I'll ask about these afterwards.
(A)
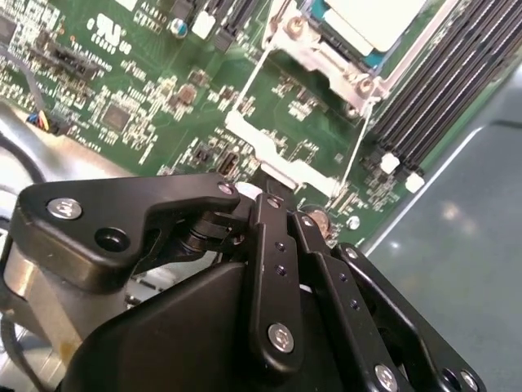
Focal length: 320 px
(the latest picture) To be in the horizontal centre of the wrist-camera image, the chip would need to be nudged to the right.
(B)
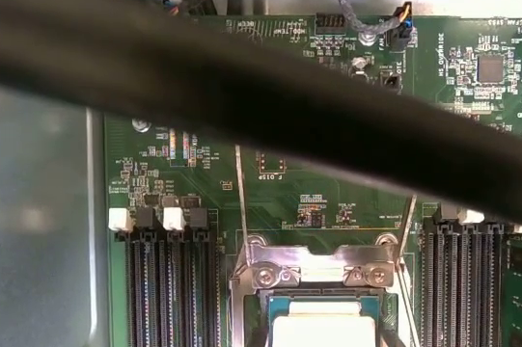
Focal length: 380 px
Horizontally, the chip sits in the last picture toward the right.
